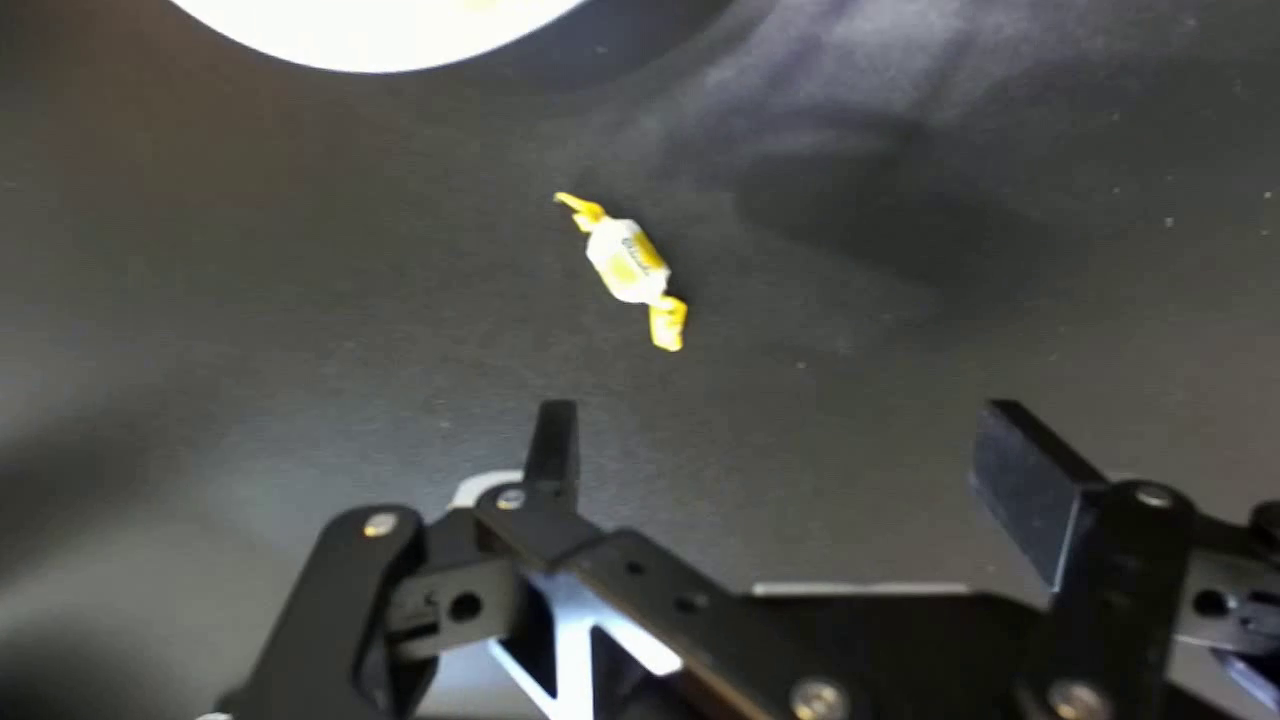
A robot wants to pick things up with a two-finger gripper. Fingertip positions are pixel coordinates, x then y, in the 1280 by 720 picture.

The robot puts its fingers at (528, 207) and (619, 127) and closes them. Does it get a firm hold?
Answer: No

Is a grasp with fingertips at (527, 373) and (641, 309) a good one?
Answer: No

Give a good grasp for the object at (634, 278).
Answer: [[590, 296], [687, 229]]

